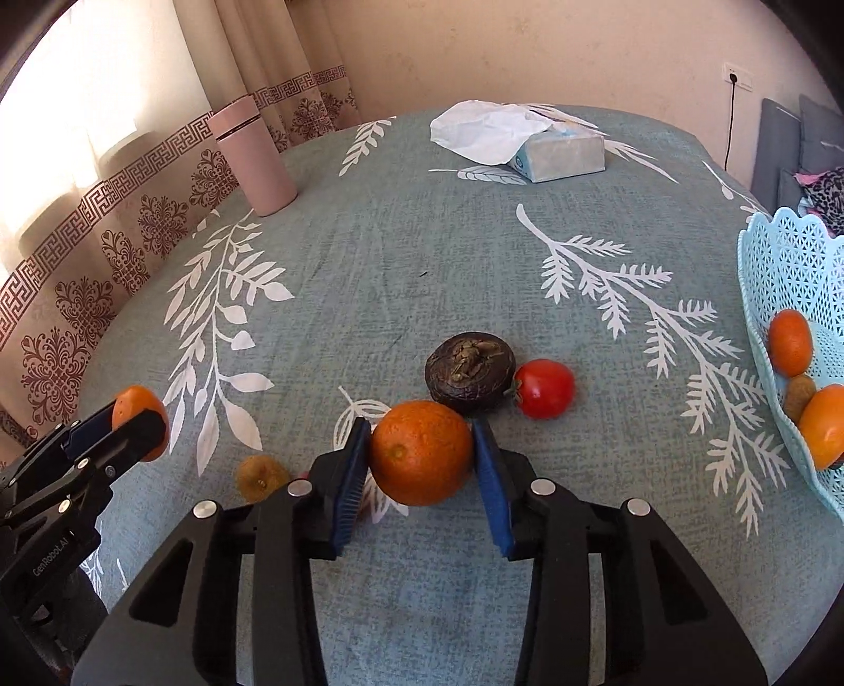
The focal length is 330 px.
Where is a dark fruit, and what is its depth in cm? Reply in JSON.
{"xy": [470, 370], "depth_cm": 13.8}
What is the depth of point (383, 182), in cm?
32.0
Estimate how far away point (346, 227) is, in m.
0.278
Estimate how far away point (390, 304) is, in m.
0.206
